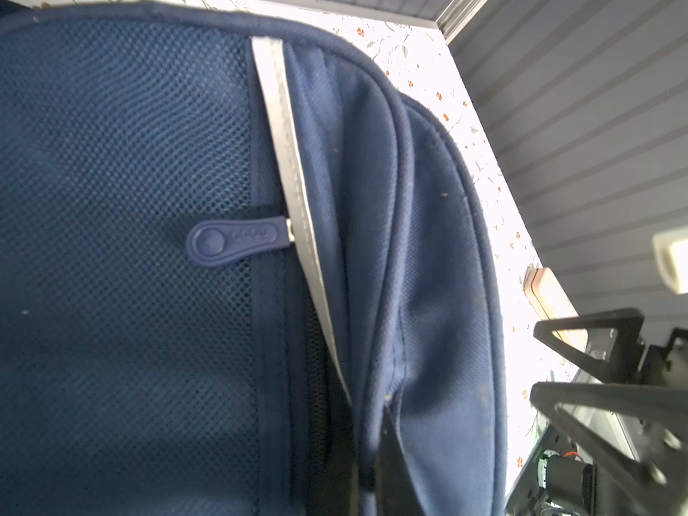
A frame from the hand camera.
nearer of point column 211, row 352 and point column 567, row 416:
Point column 211, row 352
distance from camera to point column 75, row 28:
8.9 centimeters
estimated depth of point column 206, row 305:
9.0 centimeters
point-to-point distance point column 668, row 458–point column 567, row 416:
4.3 centimeters
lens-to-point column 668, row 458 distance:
13.6 centimeters
